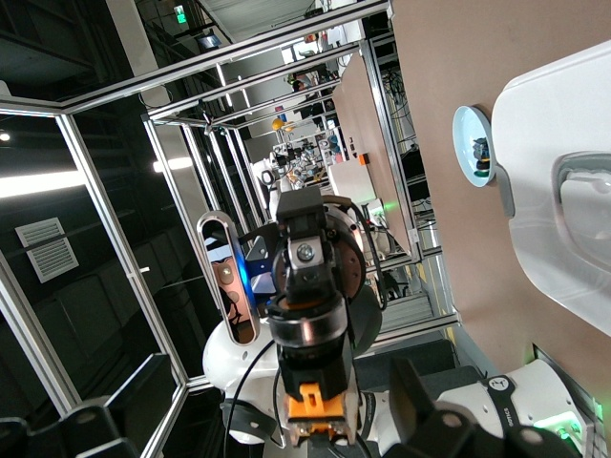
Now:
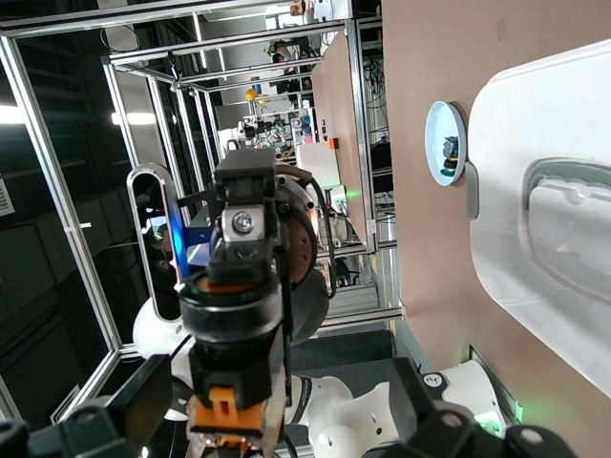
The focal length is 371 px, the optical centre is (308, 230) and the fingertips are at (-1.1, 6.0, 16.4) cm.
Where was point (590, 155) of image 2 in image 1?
[610, 146]
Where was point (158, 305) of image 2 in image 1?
[232, 331]
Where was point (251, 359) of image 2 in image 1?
[329, 359]
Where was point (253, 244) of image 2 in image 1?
[315, 269]
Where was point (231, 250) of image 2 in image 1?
[299, 275]
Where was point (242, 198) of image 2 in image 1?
[301, 233]
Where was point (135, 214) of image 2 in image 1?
[203, 254]
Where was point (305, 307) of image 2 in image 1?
[360, 321]
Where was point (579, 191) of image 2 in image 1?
[606, 180]
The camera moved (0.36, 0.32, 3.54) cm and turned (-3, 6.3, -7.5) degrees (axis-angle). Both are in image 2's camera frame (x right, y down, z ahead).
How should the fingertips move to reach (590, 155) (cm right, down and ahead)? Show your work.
In image 1: (610, 146)
Lens distortion: small
With the camera's turn undone = (610, 146) rotated by (3, -6.3, 7.5) degrees = (559, 168)
Disparity in x = 559 - 590 = -31 px
Pixels from centre = 559 - 308 = 251 px
Depth = (focal length × move right - pixels from centre × move ahead) / disparity = (371 × 0.36 - 251 × 3.54) / (-31) = (133.56 - 888.54) / (-31) = -754.98 / (-31) = 24.4 cm
Right of the camera ≈ 18.8 cm
Down from the camera ≈ -5.1 cm
Offset = (right, down, depth) - fingertips = (18.8, -5.1, 24.4) - (-1.1, 6.0, 16.4) = (19.9, -11.1, 8.0) cm
Would closing now pinch that exact spot? no
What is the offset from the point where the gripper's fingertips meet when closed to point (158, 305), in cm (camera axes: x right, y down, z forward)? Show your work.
In image 1: (232, 331)
Lens distortion: small
With the camera's turn undone = (232, 331) rotated by (3, -6.3, 7.5) degrees = (178, 300)
Disparity in x = 178 - 158 = 20 px
Pixels from centre = 178 - 308 = -130 px
Depth = (focal length × move right - pixels from centre × move ahead) / disparity = (371 × 0.36 - (-130) × 3.54) / 20 = (133.56 - (-460.2)) / 20 = 593.76 / 20 = 29.7 cm
Right of the camera = (x - centre x) × depth / focal length = (158 - 308) × 29.7 / 371 = -12.0 cm
Down from the camera = (y - centre y) × depth / focal length = (305 - 230) × 29.7 / 371 = 6.0 cm
Offset = (right, down, depth) - fingertips = (-12.0, 6.0, 29.7) - (-1.1, 6.0, 16.4) = (-10.9, 0.0, 13.3) cm
Would closing now pinch that exact spot? no
